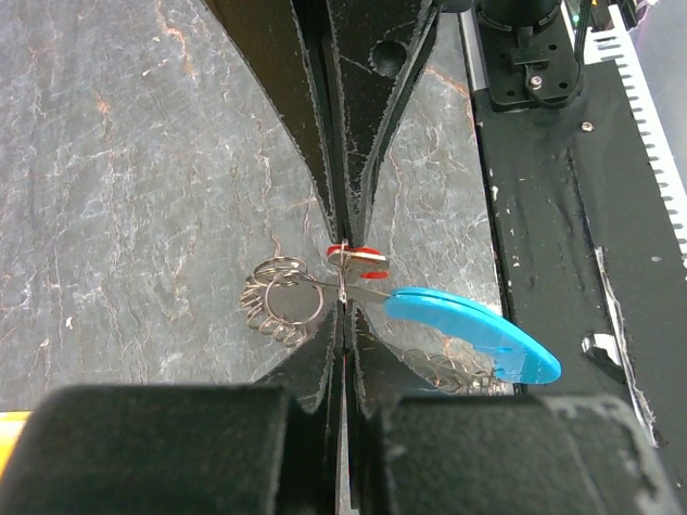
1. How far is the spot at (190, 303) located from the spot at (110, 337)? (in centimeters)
approx 7.3 cm
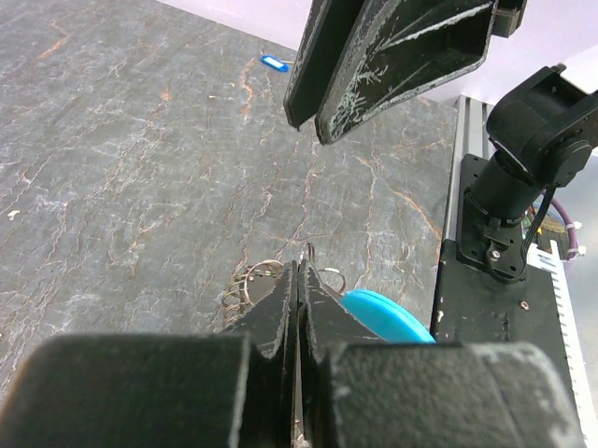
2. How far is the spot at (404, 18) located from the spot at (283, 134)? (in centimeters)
approx 33.4 cm
